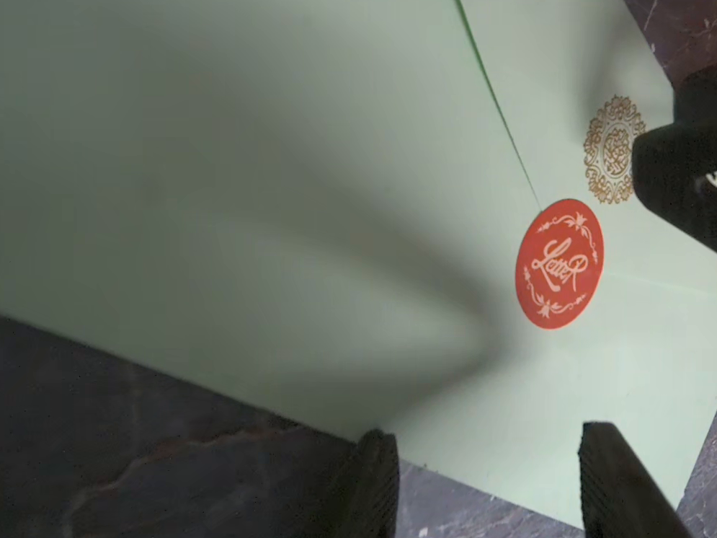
In the comparison between the spot at (x=476, y=318) and the spot at (x=656, y=500), the closer to the camera is the spot at (x=656, y=500).
From the look of it, the spot at (x=640, y=425) is 5.6 inches from the camera.
Seen from the camera, the spot at (x=572, y=226) lies at a depth of 4.3 inches.
The distance between the camera and the spot at (x=635, y=373) comes out to 5.3 inches.
